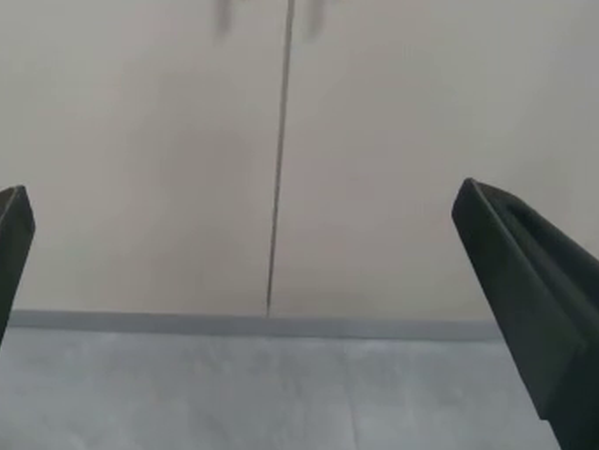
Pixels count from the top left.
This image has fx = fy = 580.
The depth of the surface at (433, 315) is 80 cm.
From where the picture was taken, the surface at (213, 87) is about 54 cm away.
The distance from the camera to the grey floor at pixel (223, 415) is 78 cm.
